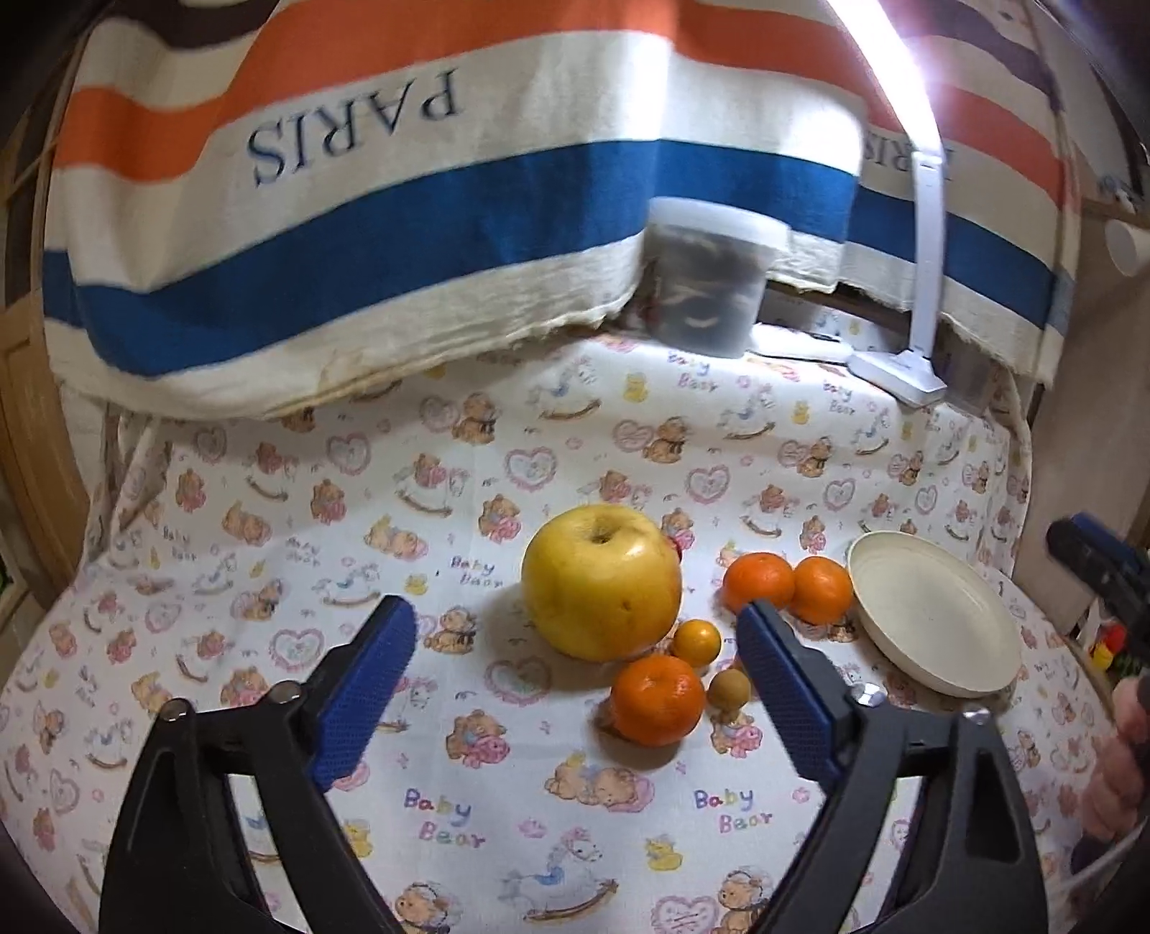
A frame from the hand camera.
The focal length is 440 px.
To reach the striped cloth seen at x=297, y=202 from the image centre, should the gripper move away from or towards the image's left edge? Format: JSON
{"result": "towards"}
Moving the teddy-bear print cloth seen at x=245, y=546 which way, left or right, would make it less off-centre in the picture? Format: JSON
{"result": "right"}
